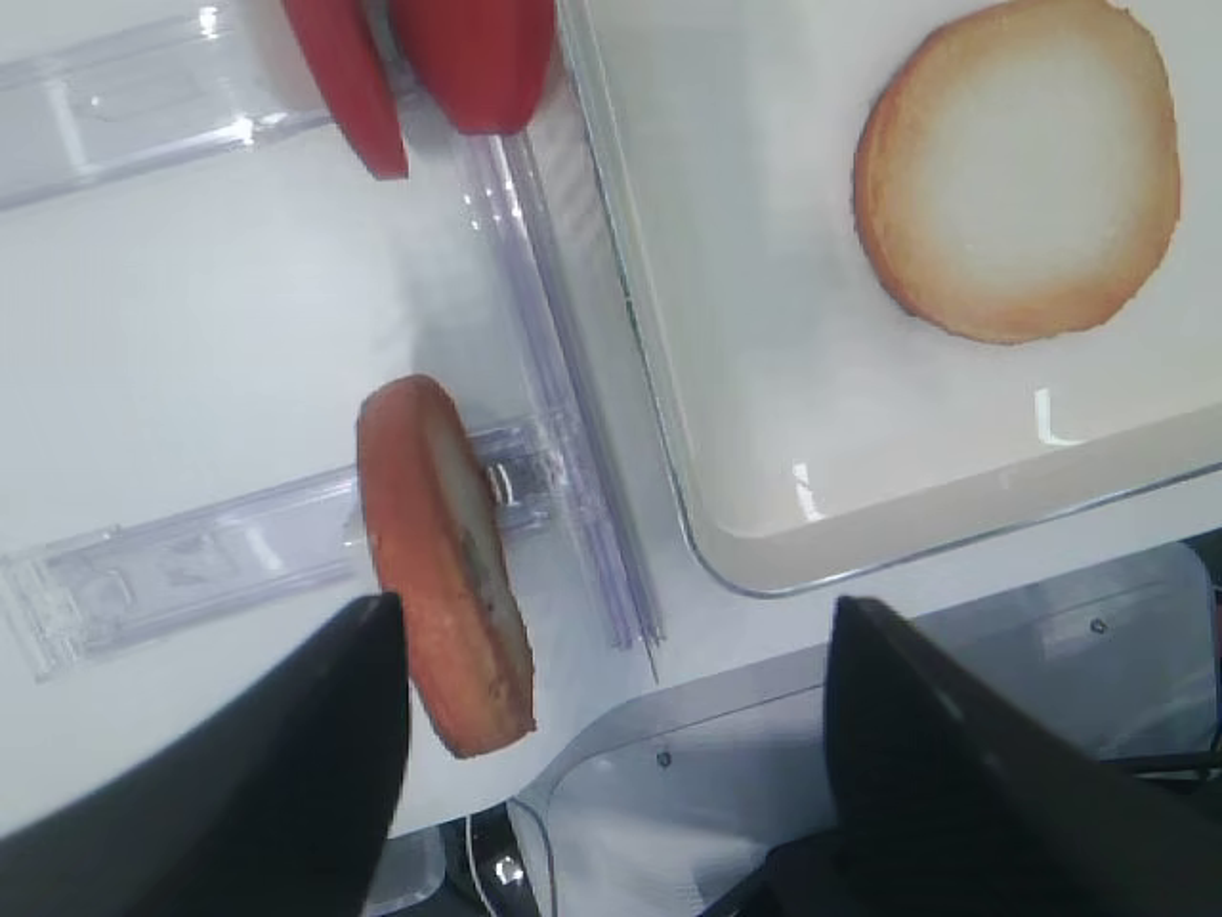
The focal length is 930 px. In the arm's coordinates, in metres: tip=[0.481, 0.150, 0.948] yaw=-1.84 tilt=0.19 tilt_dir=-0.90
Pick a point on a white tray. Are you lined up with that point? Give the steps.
White tray: pixel (846, 438)
Spot straight below the gripper: (548, 387)
Offset right in the image: about 0.097 m
Offset up in the image: about -0.020 m
Image right, in the arm's axes = (cos(yaw), sin(yaw)) = (cos(-1.84), sin(-1.84)) = (-0.266, -0.964)
Image up, in the arm's axes = (-sin(yaw), cos(yaw)) = (0.964, -0.266)
Move = offset right * image right + offset up * image up = 0.097 * (-0.266, -0.964) + (-0.020) * (0.964, -0.266) = (-0.045, -0.088) m
New position = tip + move = (0.481, 0.150) + (-0.045, -0.088) = (0.436, 0.062) m
Distance to move = sqrt((-0.045)^2 + (-0.088)^2) = 0.099 m
Lined up (within 0.02 m)? 0.099 >= 0.02, so no
